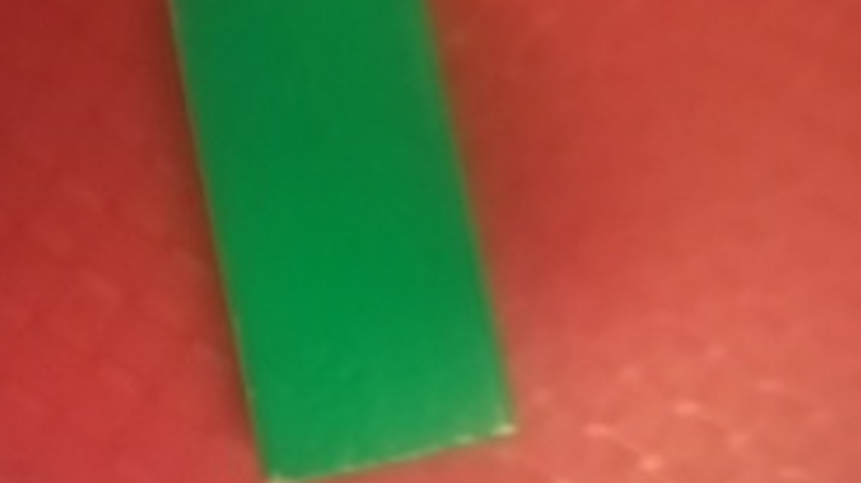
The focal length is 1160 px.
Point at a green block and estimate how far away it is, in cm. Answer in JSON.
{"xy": [337, 197], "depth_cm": 13.3}
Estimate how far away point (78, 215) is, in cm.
13.9
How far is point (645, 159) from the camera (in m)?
0.149
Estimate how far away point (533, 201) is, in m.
0.147
